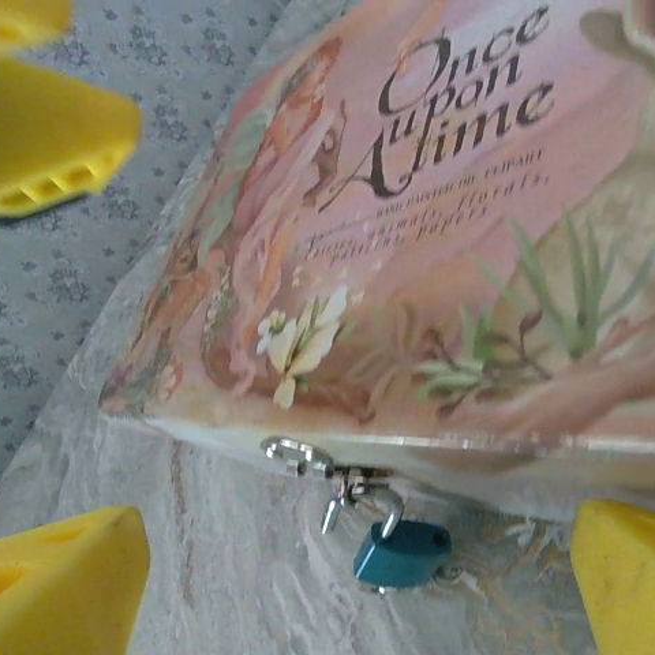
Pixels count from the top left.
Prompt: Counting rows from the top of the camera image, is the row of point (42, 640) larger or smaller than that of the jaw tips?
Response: Larger

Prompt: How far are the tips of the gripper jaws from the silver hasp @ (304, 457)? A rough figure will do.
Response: 4 cm

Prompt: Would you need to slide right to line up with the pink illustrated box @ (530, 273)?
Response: Yes

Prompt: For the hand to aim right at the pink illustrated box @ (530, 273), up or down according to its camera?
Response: Up

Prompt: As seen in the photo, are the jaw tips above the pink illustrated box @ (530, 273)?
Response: No

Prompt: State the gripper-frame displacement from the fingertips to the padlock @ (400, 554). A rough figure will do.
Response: Right by 1 cm, then down by 5 cm, then forward by 4 cm

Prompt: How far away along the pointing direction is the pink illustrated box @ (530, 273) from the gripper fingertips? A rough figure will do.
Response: 2 cm

